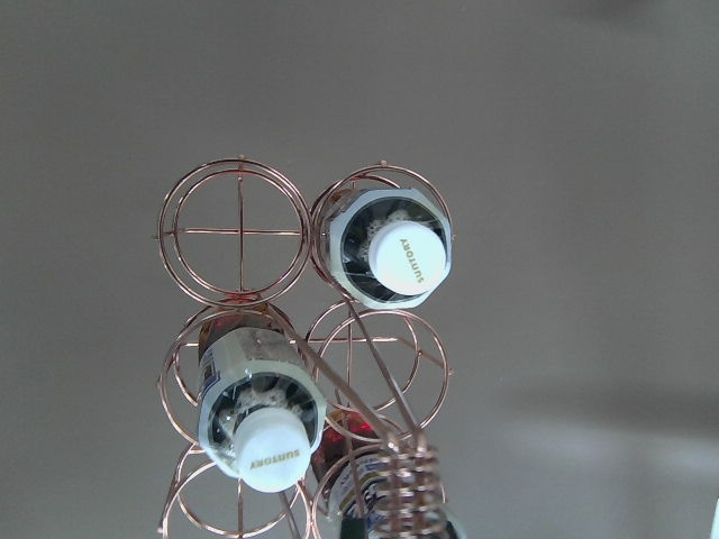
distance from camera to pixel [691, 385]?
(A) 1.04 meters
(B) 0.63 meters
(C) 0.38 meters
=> (B) 0.63 meters
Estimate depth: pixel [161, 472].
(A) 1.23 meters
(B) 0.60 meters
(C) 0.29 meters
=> (B) 0.60 meters
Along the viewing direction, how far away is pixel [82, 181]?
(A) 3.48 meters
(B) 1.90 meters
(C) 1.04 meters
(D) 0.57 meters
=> (D) 0.57 meters
